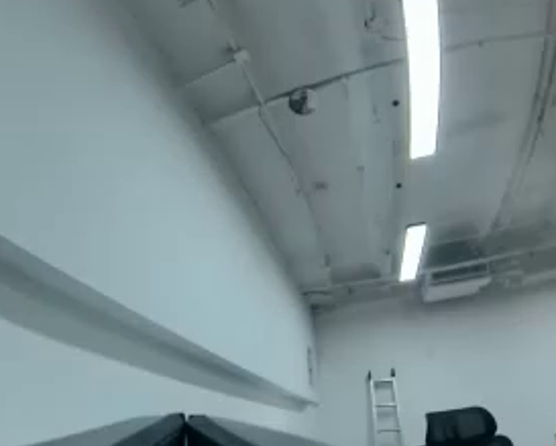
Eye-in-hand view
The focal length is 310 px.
The point at <318, 410> and the point at <229, 25>: which one is nearer to the camera? Answer in a sentence. In this photo, of the point at <318, 410> and the point at <229, 25>, the one closer to the camera is the point at <229, 25>.
Depth of the point at <235, 389> from the viewer? Answer in a sentence. Seen from the camera, the point at <235, 389> lies at a depth of 6.3 feet.
Distance of the point at <163, 375> from the lens? Answer in a sentence. The scene depth at the point at <163, 375> is 3.9 feet.
Judging from the image, how far is the point at <359, 410> from the point at <306, 135>? Answer in a sentence. The estimated distance from the point at <306, 135> to the point at <359, 410> is 13.1 feet.
So how far away from us is the point at <306, 135> in this picture? Answer in a sentence. The point at <306, 135> is at a depth of 8.9 feet.
In this photo, does the point at <135, 178> lie less than 2 feet from the point the shot was taken from? Write 1 for yes and 0 for no. 0
Distance of the point at <359, 410> from the lens? Answer in a sentence. The estimated depth of the point at <359, 410> from the camera is 14.0 feet.
